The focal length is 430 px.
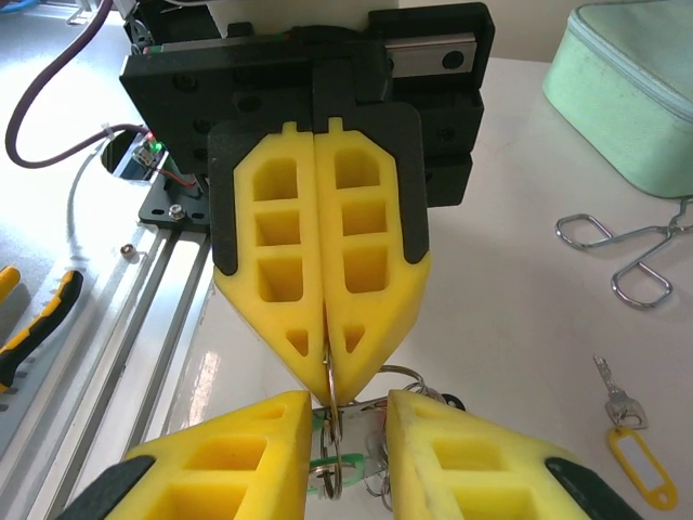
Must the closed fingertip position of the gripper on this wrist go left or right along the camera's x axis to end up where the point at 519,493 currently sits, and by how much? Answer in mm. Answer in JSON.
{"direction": "right", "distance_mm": 23}

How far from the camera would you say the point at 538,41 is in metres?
0.588

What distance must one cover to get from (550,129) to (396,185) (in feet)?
1.513

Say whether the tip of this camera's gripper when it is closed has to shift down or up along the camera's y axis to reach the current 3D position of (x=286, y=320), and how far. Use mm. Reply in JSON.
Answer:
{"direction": "up", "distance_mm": 20}

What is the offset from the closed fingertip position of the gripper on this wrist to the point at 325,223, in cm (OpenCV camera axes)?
(-0.6, -4.2, 0.4)

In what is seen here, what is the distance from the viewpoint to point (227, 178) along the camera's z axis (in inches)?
4.02

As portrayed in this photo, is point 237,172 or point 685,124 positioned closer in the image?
point 237,172

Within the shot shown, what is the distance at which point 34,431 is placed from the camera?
26.0 centimetres

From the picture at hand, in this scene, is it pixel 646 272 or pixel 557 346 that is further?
pixel 646 272

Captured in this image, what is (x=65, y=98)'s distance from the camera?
47.5 cm

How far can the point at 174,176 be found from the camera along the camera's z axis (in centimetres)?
38.5

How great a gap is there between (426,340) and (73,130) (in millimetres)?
415

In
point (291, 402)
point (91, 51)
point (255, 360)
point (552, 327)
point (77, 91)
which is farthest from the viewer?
point (91, 51)

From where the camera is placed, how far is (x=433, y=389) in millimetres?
287

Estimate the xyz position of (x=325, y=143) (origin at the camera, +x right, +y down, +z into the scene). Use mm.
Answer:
(-5, -28, 102)

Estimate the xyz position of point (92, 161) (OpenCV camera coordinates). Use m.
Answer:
(-0.246, -0.096, 0.411)

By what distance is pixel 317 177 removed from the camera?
3.94 inches

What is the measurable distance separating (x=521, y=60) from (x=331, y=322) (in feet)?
2.129

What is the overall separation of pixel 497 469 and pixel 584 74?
1.660ft

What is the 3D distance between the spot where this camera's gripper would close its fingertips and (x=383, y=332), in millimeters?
19

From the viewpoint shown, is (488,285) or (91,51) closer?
(488,285)

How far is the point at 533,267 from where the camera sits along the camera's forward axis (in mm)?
358

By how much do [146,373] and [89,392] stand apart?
0.119ft

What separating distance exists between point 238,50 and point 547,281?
31.5 centimetres

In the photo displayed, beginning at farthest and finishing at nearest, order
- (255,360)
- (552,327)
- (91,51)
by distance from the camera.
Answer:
(91,51), (552,327), (255,360)

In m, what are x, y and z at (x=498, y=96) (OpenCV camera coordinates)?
(0.189, -0.199, 0.517)

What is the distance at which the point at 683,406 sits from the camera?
289 millimetres
